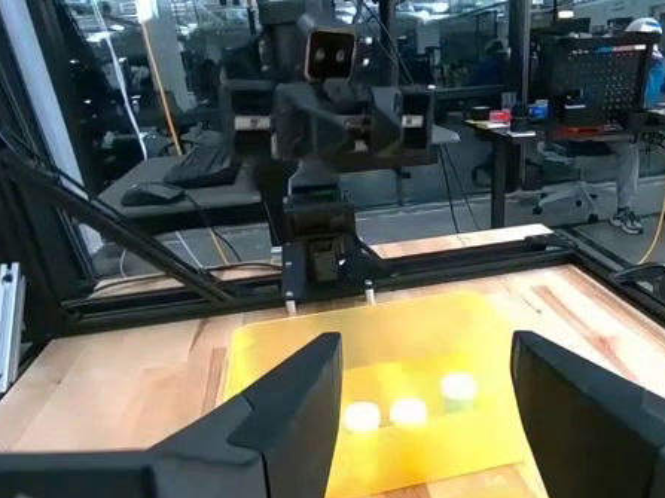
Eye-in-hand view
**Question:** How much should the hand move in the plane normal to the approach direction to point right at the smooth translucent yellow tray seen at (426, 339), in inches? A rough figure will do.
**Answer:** right by 1, then down by 8

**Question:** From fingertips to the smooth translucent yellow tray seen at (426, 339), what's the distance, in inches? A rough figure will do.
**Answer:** 17

